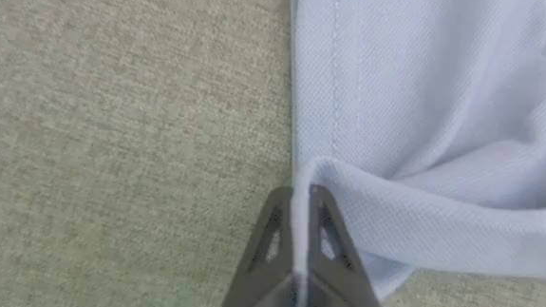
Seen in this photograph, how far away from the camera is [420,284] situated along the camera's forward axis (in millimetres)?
133

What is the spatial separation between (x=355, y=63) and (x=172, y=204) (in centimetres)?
6.4

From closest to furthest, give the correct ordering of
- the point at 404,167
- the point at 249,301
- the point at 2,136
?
the point at 249,301 → the point at 2,136 → the point at 404,167

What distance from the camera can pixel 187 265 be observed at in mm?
118

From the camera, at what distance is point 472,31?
0.450 ft

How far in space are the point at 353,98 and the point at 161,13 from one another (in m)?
0.06

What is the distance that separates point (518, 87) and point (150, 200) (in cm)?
11.3

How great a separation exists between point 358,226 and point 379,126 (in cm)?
3.1

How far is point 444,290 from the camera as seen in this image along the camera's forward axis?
13.4 centimetres

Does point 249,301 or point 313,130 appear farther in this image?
point 313,130

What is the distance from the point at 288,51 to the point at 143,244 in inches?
2.46

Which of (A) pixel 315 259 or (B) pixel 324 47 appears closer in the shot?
(A) pixel 315 259

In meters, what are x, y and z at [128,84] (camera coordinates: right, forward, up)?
(-0.036, 0.117, 0.017)

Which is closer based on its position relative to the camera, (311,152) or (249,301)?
(249,301)

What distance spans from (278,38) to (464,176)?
65 millimetres

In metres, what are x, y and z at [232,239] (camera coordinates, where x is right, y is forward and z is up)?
(-0.011, 0.121, -0.022)

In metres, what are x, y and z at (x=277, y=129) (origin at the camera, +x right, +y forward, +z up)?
(0.001, 0.124, 0.006)

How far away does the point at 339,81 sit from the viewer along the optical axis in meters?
0.13

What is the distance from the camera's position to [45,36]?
4.46 inches

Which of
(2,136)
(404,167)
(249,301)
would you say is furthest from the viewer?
(404,167)

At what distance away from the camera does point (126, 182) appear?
0.380ft

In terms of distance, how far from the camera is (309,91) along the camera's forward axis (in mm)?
125

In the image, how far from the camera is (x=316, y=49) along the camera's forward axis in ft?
0.42
